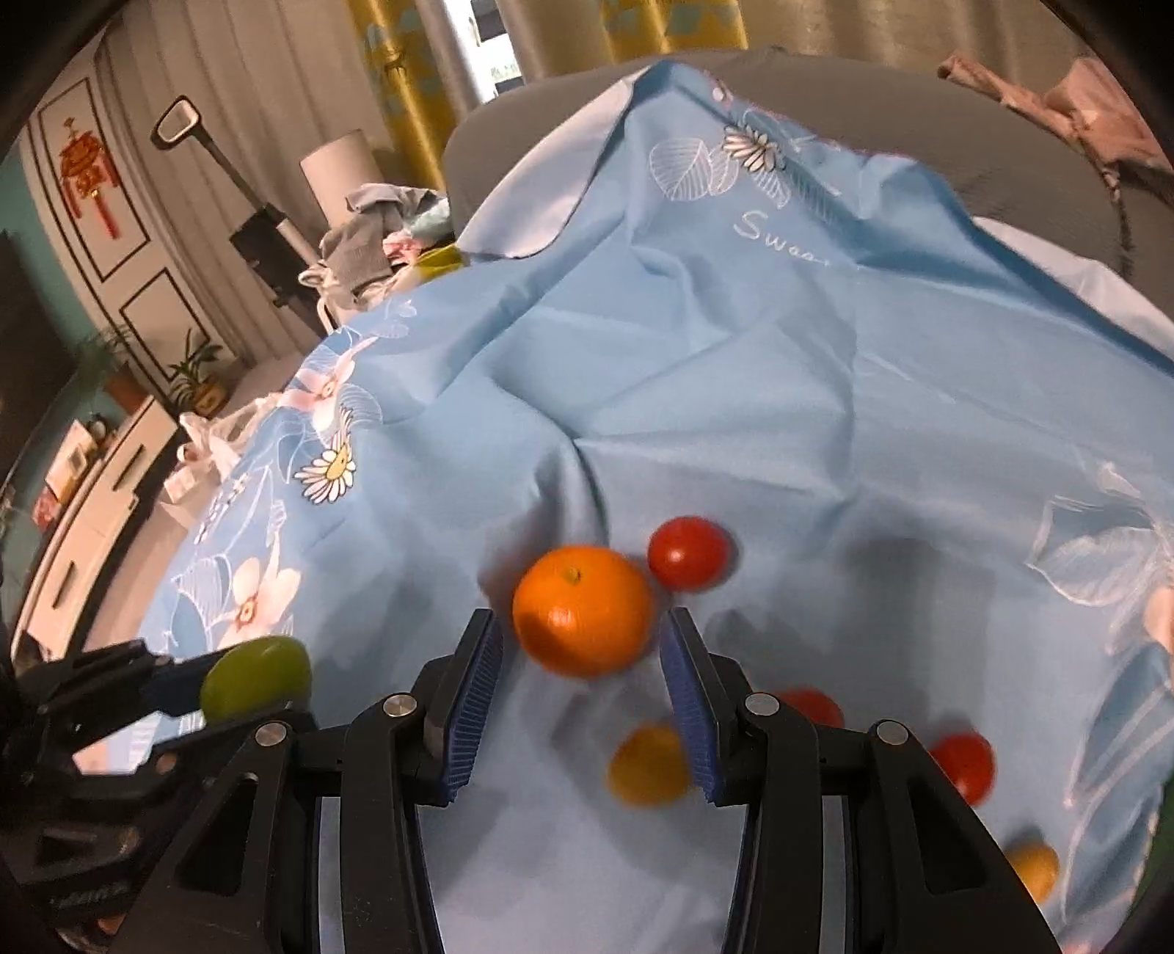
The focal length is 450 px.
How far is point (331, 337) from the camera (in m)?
0.379
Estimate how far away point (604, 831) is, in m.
0.116
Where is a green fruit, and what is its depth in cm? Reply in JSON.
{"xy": [258, 674], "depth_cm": 9.7}
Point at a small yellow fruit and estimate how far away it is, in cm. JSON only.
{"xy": [650, 770], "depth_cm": 11.0}
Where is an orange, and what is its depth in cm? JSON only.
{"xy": [585, 607], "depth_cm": 13.0}
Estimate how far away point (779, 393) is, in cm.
17.3
